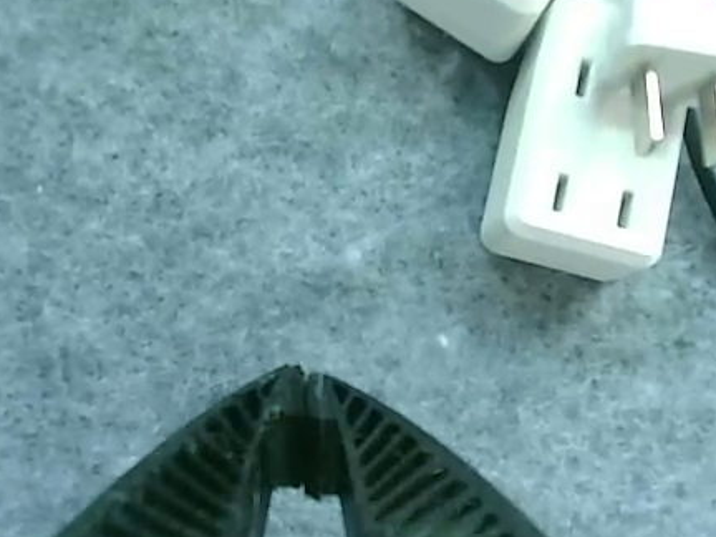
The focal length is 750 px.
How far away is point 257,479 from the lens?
103 mm

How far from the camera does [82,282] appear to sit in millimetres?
139

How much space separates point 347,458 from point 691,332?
0.078 metres

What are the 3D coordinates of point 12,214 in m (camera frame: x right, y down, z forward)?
(-0.064, -0.010, 0.140)

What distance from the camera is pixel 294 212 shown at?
0.142m

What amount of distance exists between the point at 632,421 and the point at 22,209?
0.395 feet

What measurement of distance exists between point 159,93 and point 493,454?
9.3 centimetres

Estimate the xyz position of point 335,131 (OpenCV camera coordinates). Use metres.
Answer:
(-0.004, -0.027, 0.145)

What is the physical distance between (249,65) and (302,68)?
1.0cm

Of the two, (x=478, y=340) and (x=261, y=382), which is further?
(x=478, y=340)

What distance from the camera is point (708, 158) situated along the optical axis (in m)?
0.122

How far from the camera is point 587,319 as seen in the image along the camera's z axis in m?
0.142

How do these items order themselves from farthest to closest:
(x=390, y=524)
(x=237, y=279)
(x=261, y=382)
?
(x=237, y=279), (x=261, y=382), (x=390, y=524)

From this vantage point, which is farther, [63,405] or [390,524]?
[63,405]

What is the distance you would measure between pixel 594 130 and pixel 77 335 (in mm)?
99

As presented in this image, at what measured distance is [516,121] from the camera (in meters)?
0.136

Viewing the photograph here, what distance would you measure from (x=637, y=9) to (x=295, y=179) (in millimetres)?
67

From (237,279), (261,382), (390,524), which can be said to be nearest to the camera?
(390,524)

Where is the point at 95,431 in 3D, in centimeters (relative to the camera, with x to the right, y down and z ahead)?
(-4.7, 2.9, 13.5)

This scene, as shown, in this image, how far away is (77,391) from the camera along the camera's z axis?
13.6 centimetres

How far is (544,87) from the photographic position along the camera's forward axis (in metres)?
0.130

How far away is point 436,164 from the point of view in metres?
0.145

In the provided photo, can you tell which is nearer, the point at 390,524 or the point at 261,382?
the point at 390,524
